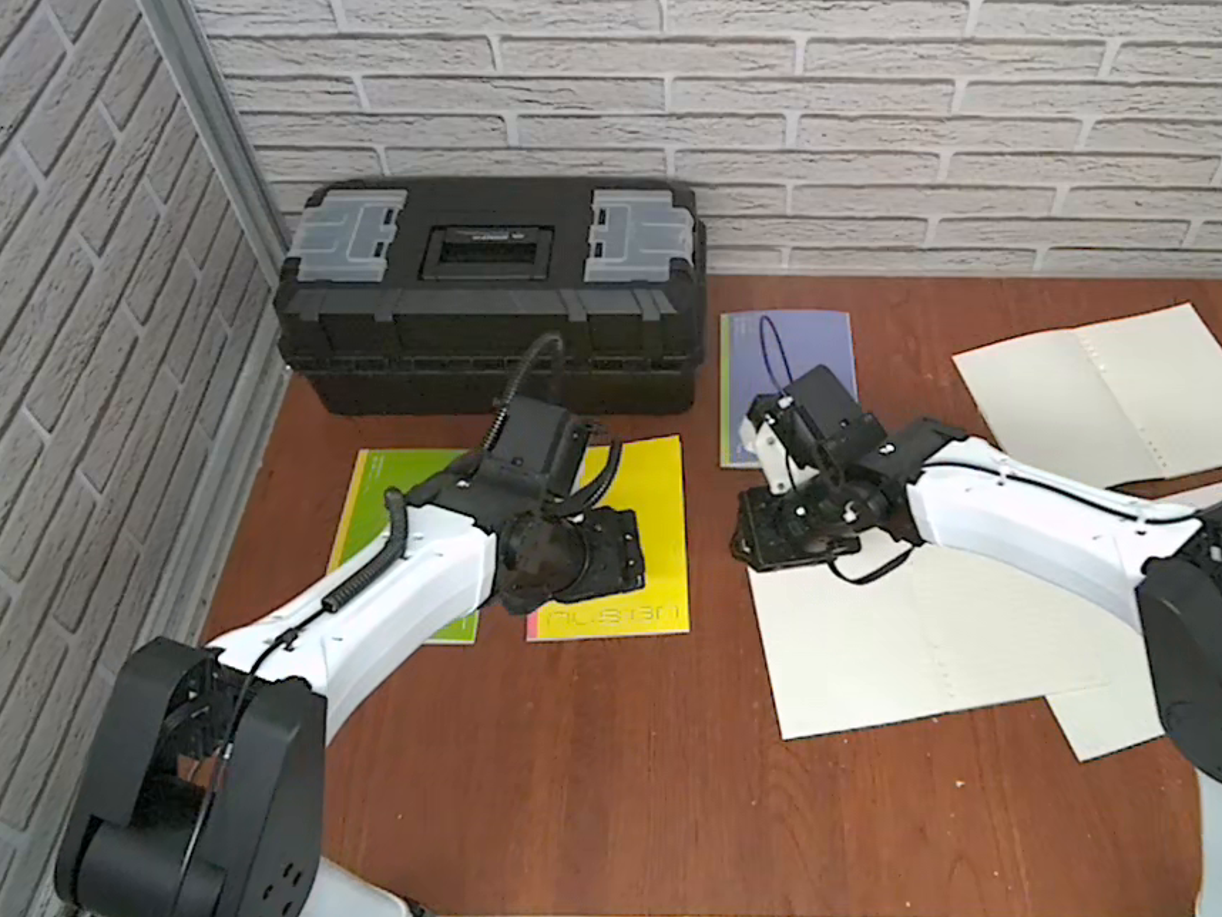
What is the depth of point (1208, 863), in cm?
62.6
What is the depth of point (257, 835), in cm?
43.4
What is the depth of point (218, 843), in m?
0.437
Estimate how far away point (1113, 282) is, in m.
1.241
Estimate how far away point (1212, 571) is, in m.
0.561
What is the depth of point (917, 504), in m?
0.665
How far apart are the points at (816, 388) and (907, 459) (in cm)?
10.0
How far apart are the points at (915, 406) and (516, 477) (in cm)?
54.7
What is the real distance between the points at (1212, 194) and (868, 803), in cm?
78.8
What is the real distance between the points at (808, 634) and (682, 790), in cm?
17.9
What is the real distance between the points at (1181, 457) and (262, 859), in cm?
93.1
